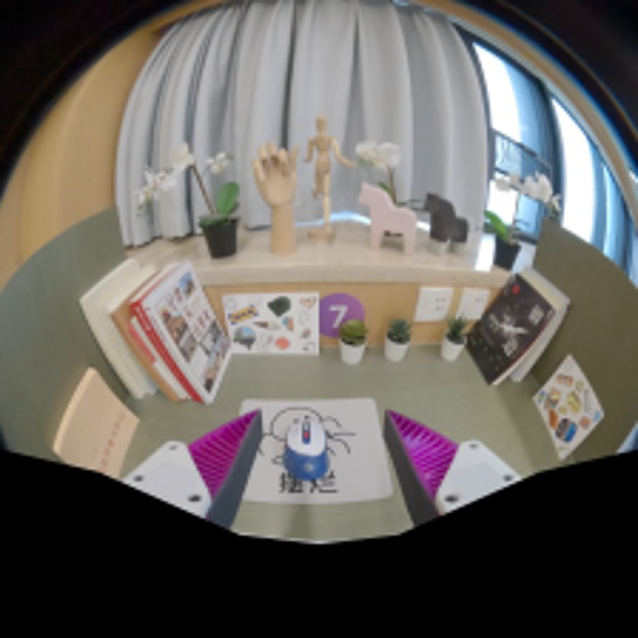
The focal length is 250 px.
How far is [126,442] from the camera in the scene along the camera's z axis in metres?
0.327

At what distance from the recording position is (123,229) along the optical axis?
651mm

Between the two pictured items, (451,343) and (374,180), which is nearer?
(451,343)

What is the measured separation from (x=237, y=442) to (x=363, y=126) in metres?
0.913

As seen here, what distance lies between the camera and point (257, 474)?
1.089 feet

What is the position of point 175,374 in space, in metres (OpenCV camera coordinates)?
(-0.270, 0.105, 0.401)

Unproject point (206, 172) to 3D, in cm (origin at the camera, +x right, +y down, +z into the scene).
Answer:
(-35.8, -46.2, 62.9)

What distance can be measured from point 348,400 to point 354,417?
0.136 ft

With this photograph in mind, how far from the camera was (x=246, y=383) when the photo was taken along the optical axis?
49.9cm

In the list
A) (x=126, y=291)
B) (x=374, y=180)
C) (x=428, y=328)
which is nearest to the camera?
(x=126, y=291)

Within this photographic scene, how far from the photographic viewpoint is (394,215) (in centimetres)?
50.2

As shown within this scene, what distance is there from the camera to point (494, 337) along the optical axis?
1.636 feet

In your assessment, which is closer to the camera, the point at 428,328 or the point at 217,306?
the point at 217,306

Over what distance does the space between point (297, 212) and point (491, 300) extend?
622 millimetres

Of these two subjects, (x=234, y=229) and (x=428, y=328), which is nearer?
(x=234, y=229)

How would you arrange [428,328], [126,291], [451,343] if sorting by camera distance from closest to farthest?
[126,291], [451,343], [428,328]

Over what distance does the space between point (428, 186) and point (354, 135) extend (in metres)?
0.321

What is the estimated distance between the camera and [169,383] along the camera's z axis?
413mm

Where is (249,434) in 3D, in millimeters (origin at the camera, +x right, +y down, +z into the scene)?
(-38, 62, 120)

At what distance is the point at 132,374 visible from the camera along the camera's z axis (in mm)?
408

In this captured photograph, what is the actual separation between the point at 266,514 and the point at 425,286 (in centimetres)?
53.2

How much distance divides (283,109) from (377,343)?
767 mm

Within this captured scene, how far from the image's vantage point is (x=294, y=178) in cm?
45.0
